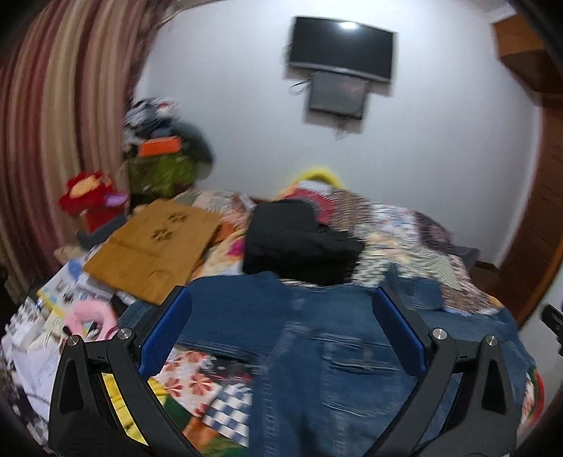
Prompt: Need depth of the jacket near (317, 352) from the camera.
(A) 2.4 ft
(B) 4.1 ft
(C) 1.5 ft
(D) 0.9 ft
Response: (D)

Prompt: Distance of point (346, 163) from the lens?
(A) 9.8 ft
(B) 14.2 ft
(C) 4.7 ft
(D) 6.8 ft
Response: (C)

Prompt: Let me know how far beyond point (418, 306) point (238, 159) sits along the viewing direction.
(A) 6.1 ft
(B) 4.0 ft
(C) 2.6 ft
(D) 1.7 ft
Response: (B)

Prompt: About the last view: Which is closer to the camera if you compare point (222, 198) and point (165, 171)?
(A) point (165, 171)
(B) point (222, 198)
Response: (B)

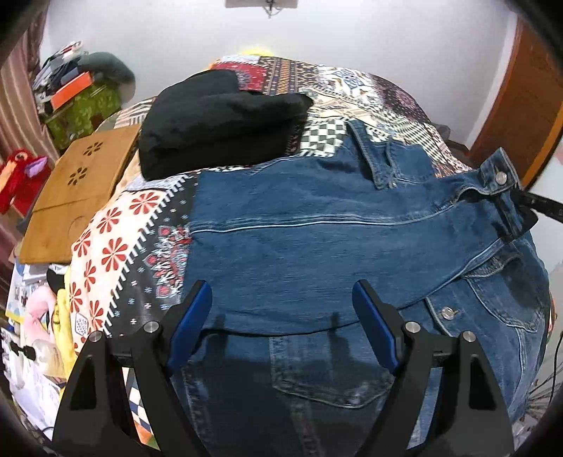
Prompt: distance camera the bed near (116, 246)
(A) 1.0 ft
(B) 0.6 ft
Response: (B)

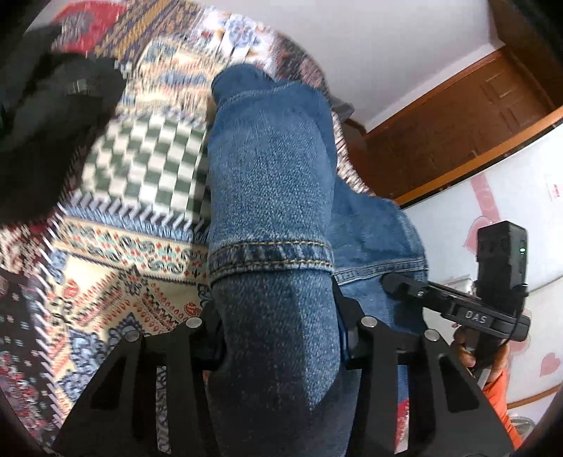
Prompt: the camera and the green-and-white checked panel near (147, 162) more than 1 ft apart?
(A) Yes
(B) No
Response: (B)

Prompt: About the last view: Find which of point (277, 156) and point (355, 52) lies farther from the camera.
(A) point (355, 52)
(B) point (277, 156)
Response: (A)

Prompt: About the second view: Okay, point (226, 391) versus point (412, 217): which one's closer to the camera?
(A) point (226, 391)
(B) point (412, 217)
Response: (A)

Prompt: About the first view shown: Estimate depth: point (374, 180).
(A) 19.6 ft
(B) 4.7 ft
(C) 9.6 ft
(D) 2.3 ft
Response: (B)

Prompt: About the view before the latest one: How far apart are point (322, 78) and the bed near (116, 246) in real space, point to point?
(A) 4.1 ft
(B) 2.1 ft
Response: (B)

